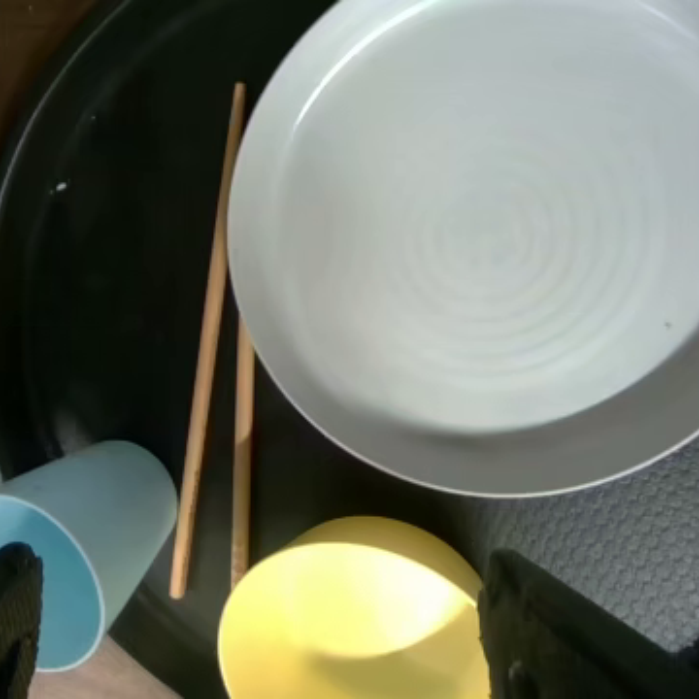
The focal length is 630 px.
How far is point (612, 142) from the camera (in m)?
0.207
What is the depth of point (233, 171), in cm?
25.5
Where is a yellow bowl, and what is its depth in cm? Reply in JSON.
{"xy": [350, 614], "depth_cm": 28.6}
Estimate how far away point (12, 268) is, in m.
0.298
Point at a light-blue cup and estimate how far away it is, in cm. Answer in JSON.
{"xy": [88, 507], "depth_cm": 24.3}
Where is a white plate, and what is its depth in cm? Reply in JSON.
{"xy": [531, 191], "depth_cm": 22.0}
